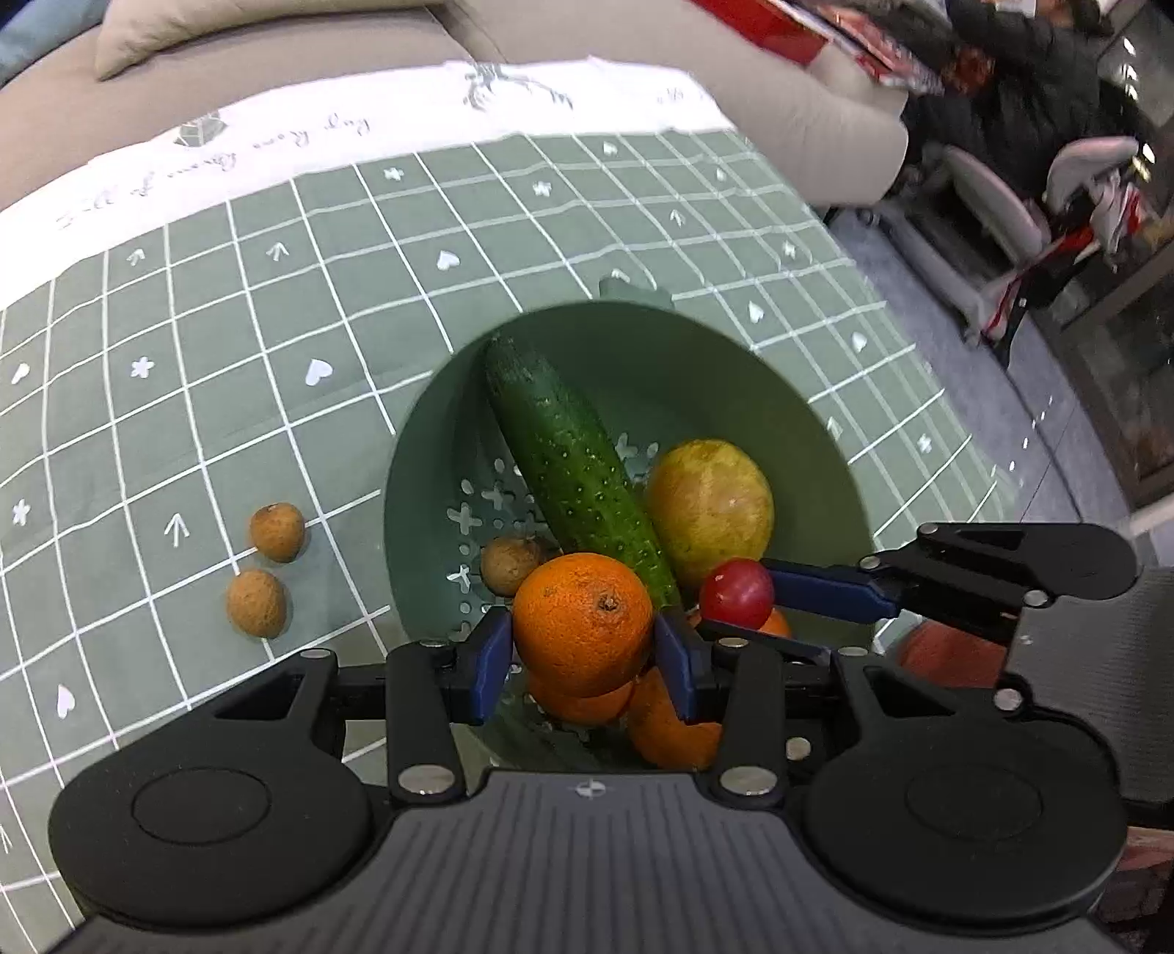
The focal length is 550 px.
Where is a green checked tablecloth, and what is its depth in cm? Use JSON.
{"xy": [219, 352], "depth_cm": 23.5}
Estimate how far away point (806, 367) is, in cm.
36.2
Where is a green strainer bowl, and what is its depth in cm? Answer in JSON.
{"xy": [821, 448], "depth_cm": 23.3}
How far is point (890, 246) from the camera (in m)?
1.35
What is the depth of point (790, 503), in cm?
24.8
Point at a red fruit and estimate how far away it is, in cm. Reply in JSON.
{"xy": [736, 593], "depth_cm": 18.2}
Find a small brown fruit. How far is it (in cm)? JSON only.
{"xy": [507, 563], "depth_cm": 22.7}
